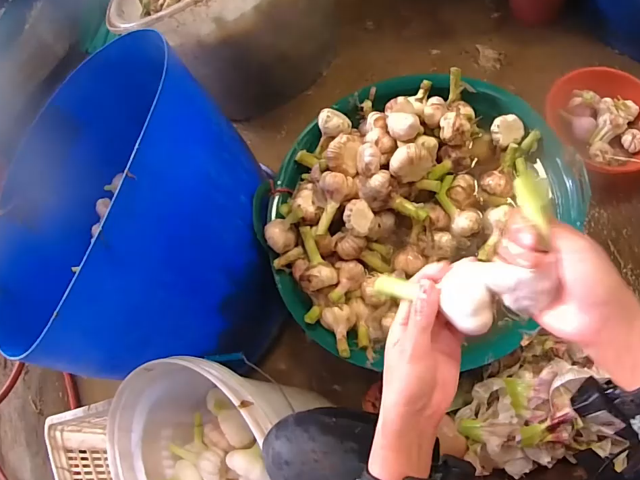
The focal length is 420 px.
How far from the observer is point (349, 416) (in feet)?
1.360

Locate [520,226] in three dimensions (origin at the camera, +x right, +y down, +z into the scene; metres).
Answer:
(0.134, -0.008, 0.257)

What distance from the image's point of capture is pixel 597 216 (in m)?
0.692

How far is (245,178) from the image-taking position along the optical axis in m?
0.689

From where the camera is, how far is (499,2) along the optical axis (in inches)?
38.55

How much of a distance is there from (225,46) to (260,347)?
2.124 feet

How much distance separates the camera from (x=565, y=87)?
2.393 feet

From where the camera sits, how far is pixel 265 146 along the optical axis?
1.063 meters

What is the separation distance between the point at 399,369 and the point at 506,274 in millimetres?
106

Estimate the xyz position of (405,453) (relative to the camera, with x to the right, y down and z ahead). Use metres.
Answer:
(0.055, 0.170, 0.293)

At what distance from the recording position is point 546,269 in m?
0.251

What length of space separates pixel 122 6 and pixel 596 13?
4.227 feet

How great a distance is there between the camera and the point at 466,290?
290 millimetres

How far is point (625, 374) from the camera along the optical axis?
0.757 ft

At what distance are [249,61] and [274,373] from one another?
0.706 metres

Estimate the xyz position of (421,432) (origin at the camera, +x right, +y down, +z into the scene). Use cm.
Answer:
(7.0, 15.5, 29.9)

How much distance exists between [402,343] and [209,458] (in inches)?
17.43
